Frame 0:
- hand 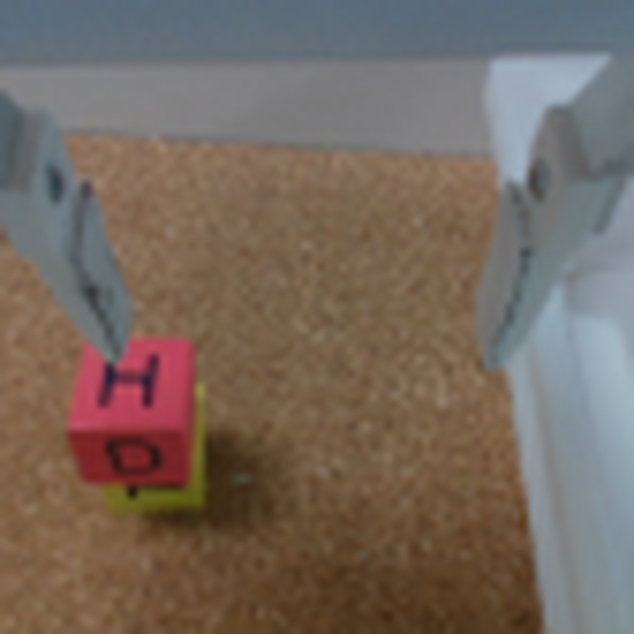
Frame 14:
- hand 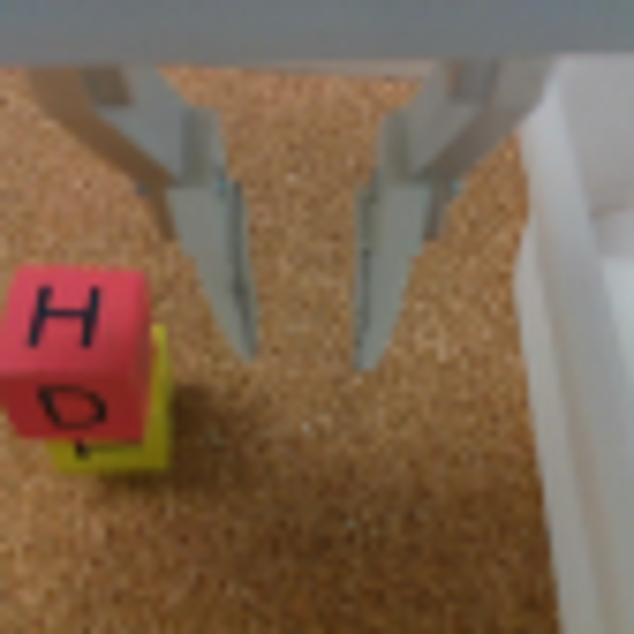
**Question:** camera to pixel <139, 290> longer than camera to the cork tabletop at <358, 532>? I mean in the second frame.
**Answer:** No

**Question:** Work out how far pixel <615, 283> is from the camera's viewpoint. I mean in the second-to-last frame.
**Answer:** 37.4 cm

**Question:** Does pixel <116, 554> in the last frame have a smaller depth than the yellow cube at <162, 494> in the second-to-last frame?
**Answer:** Yes

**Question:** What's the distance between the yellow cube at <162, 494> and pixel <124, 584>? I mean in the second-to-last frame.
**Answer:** 3.2 cm

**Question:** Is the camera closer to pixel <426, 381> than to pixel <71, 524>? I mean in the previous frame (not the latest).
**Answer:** No

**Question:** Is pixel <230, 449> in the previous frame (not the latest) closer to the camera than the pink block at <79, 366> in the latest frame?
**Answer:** No

